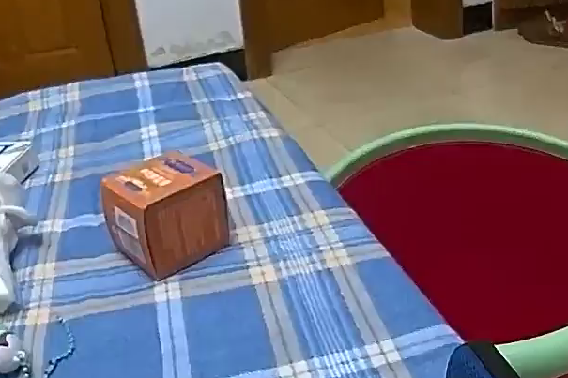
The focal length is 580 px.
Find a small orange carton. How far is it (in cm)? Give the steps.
Pixel: (165, 205)
Edge pixels: (112, 236), (223, 191)
Size in pixels = sqrt((223 - 112)^2 + (236 - 191)^2) = 120 px
True size: about 6.2 cm
Depth = focal length * true size / size in pixels = 580 * 6.2 / 120 = 30.0 cm
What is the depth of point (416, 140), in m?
0.422
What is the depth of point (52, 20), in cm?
209.4
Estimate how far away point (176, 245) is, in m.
0.288
